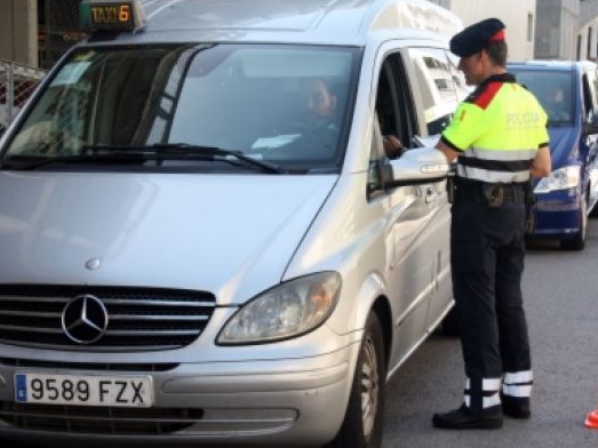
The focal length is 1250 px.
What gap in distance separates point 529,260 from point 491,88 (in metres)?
6.75

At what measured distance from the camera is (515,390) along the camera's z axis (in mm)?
6244

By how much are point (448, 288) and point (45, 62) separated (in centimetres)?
1611

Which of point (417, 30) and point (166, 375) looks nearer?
point (166, 375)

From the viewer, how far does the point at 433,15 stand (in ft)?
26.4

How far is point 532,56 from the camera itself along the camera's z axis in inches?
2259

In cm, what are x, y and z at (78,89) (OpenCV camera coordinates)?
(-109, -66, 614)

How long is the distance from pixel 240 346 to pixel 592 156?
406 inches

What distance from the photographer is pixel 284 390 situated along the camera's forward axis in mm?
4544

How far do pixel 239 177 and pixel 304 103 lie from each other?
664 millimetres

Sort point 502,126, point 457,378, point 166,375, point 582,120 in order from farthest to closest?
point 582,120 → point 457,378 → point 502,126 → point 166,375

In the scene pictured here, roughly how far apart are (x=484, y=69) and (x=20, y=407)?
2732 mm

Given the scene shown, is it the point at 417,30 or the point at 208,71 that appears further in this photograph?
the point at 417,30

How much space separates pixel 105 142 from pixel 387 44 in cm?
150

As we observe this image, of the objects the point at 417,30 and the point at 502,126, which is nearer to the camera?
the point at 502,126

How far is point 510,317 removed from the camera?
617cm

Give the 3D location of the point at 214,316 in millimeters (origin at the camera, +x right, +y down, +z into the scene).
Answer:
(-310, 337, 4569)

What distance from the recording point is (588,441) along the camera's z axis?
584 cm

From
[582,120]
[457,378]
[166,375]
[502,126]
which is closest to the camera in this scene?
[166,375]

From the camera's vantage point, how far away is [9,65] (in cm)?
1170

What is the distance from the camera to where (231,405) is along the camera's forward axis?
14.9ft

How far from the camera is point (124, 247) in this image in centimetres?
478

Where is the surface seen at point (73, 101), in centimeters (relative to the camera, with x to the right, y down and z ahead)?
(-110, -60, 606)
